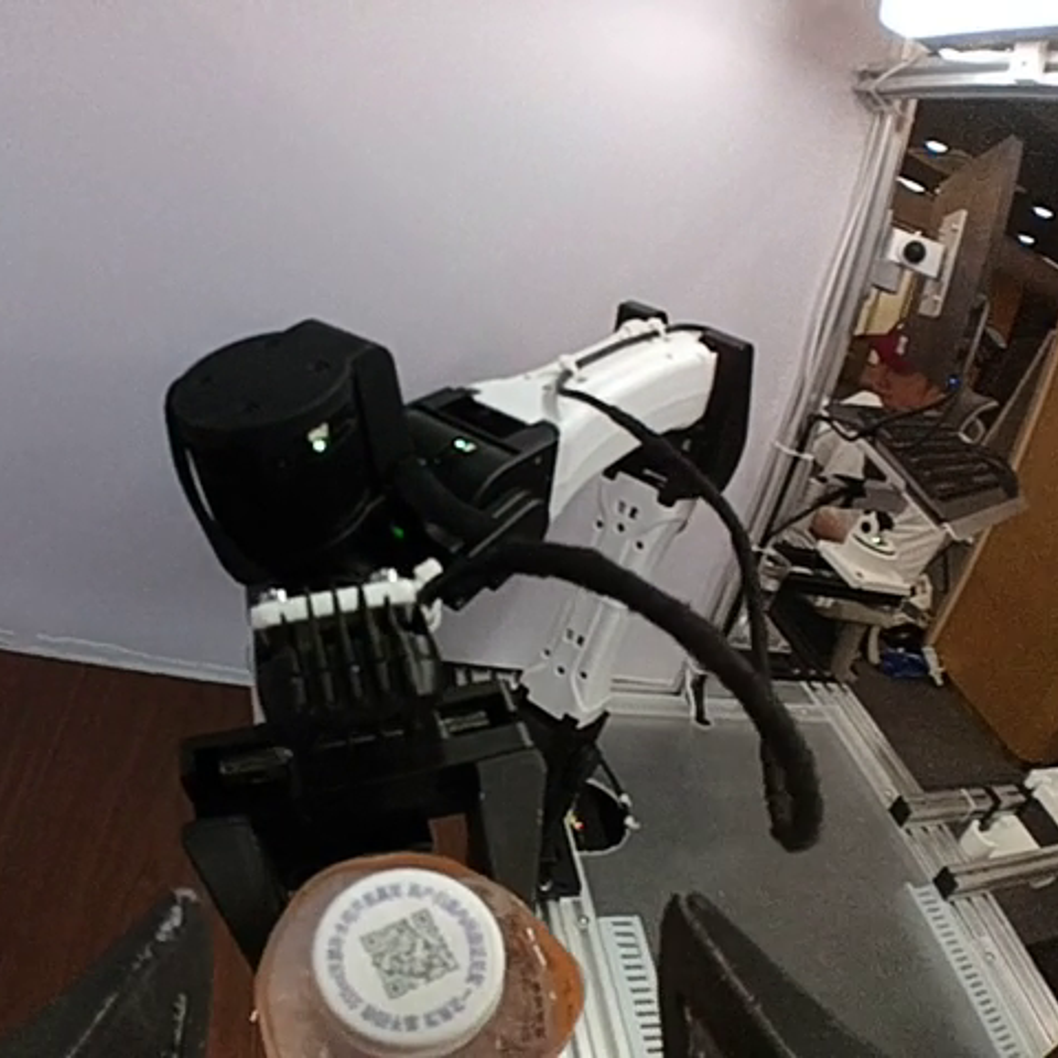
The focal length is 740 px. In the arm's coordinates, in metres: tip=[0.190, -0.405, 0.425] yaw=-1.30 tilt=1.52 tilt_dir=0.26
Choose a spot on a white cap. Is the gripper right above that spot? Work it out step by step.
White cap: at (411, 948)
Spot straight below the gripper: (431, 951)
Offset right in the image ≈ -0.002 m
Offset up in the image ≈ 0.000 m
Image right, in the arm's axes = (cos(yaw), sin(yaw)) = (cos(-1.30), sin(-1.30)) = (0.267, -0.964)
Image up, in the arm's axes = (-sin(yaw), cos(yaw)) = (0.964, 0.267)
Move = offset right * image right + offset up * image up = -0.002 * (0.267, -0.964) + 0.000 * (0.964, 0.267) = (-0.001, 0.002) m
New position = tip + move = (0.190, -0.405) + (-0.001, 0.002) = (0.189, -0.403) m
Length of the move = sqrt((-0.001)^2 + 0.002^2) = 0.002 m
Lined up (within 0.02 m)? 0.002 < 0.02, so yes
